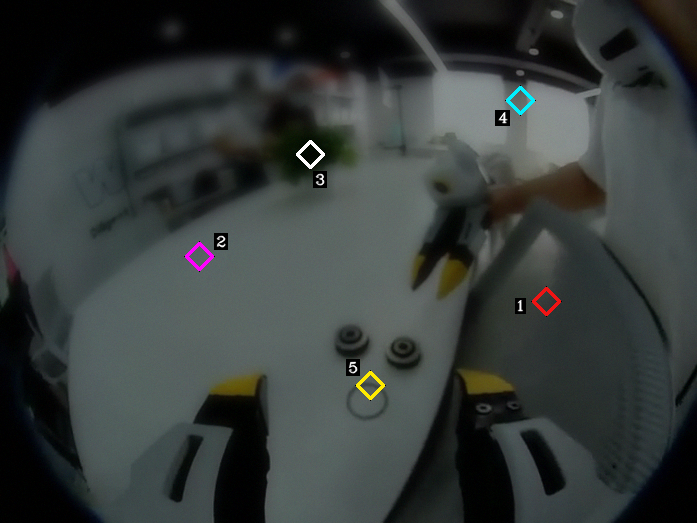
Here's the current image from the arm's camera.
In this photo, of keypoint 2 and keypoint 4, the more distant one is keypoint 4.
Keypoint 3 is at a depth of 78.0 centimetres.
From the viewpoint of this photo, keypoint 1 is 17.4 centimetres away.
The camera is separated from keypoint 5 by 23.7 centimetres.
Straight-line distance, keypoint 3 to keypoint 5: 79.9 centimetres.
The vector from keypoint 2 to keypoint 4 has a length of 577.6 centimetres.
